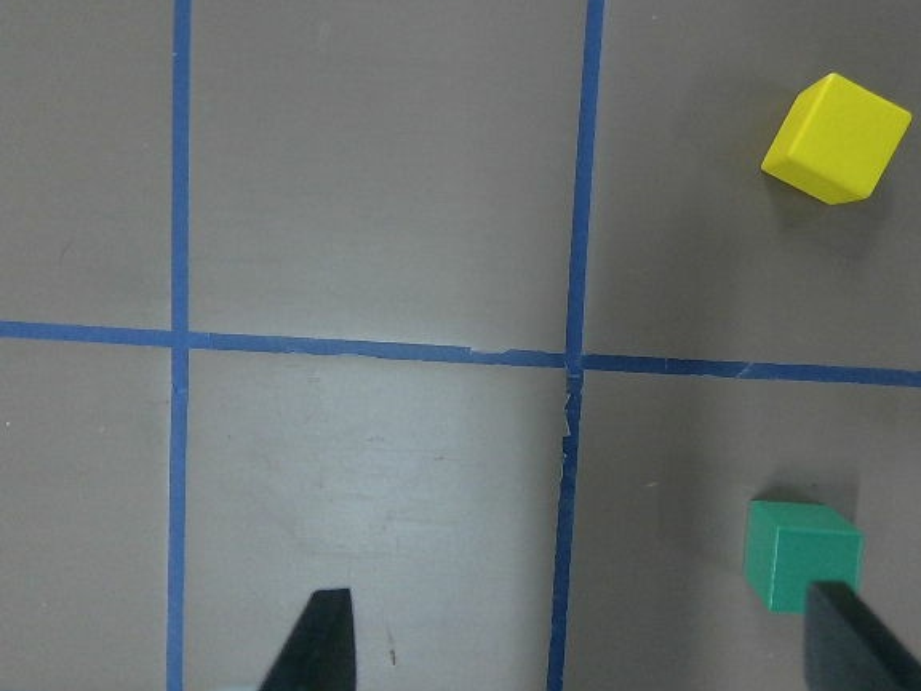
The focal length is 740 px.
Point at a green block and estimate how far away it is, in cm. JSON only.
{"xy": [801, 544], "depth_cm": 40.7}
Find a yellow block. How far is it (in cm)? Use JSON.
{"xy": [840, 133], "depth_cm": 38.7}
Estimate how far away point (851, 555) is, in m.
0.407
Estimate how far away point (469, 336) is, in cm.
44.9
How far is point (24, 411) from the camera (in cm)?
45.5
